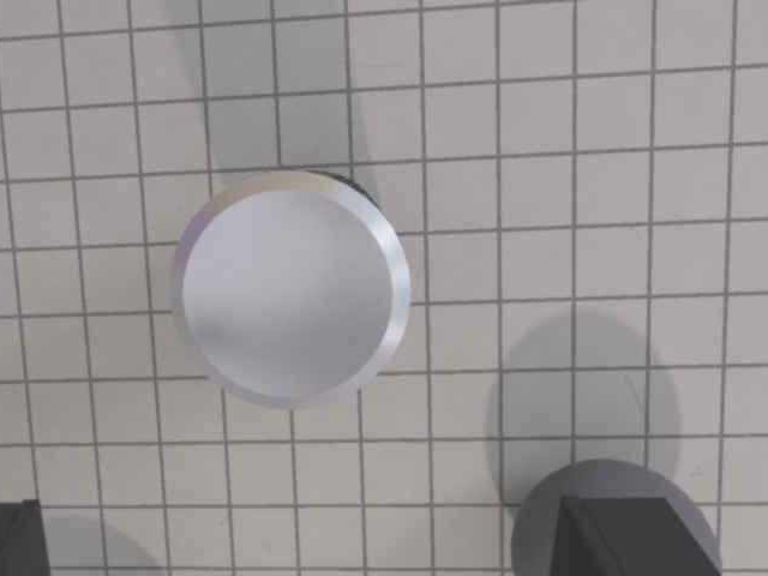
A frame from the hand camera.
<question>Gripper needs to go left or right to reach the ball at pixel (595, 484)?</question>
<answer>right</answer>
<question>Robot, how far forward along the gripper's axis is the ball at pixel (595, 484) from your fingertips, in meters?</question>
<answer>0.130</answer>
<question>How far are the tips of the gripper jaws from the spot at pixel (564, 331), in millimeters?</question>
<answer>218</answer>
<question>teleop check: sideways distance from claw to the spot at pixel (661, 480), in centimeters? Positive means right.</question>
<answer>+12.5</answer>
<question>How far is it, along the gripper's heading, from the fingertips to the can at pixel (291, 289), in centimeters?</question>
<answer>7.0</answer>
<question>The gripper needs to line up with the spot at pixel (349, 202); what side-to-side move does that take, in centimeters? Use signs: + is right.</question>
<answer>+1.2</answer>
